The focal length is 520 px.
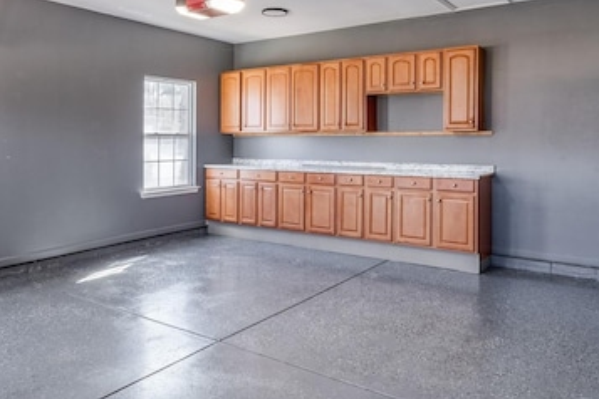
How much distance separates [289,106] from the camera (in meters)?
6.56

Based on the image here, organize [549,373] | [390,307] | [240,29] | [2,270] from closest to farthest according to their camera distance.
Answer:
[549,373], [390,307], [2,270], [240,29]

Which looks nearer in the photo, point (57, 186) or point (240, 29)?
point (57, 186)

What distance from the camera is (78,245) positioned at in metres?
5.70

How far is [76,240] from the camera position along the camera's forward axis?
5.68 m

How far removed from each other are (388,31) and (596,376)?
4.40 metres

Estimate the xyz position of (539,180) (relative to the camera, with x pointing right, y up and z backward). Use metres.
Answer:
(2.42, 0.20, -5.13)

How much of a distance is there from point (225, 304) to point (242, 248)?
213cm

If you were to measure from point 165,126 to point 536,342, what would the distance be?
16.6 feet

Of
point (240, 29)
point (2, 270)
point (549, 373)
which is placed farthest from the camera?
point (240, 29)

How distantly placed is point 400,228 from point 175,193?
117 inches

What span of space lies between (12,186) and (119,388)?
3200mm

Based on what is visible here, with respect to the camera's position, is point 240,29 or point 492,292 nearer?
point 492,292

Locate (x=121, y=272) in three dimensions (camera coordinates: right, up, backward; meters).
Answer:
(-1.73, -0.71, -5.12)

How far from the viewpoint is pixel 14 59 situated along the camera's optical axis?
16.6 feet

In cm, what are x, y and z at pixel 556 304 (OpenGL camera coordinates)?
(206, -84, -408)

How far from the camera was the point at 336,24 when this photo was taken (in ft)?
20.4

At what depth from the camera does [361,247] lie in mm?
5922

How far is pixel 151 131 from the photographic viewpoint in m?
6.51

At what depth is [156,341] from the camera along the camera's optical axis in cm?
338

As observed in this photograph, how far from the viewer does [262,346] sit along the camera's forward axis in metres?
3.28

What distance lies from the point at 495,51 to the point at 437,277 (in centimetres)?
242

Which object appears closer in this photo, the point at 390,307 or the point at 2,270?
the point at 390,307
